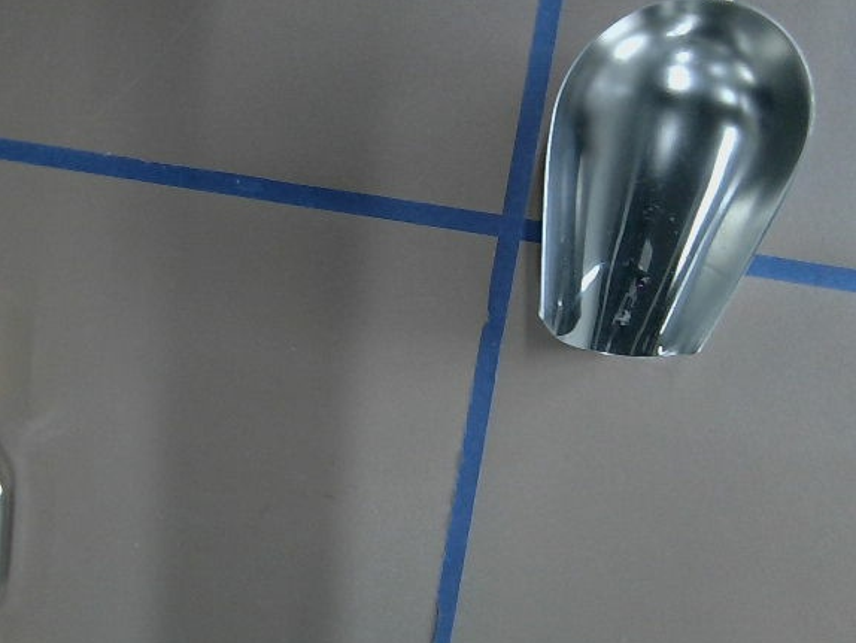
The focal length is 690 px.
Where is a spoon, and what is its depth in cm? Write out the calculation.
Pixel: (683, 109)
Edges: (557, 102), (788, 186)
Size in pixels = sqrt((788 - 557)^2 + (186 - 102)^2) = 246 px
Actual size: about 9.6 cm
Distance from the camera = focal length * actual size / size in pixels = 690 * 9.6 / 246 = 26.9 cm
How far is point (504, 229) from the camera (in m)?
0.31
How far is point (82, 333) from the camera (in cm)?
32.7
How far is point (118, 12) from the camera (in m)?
0.31
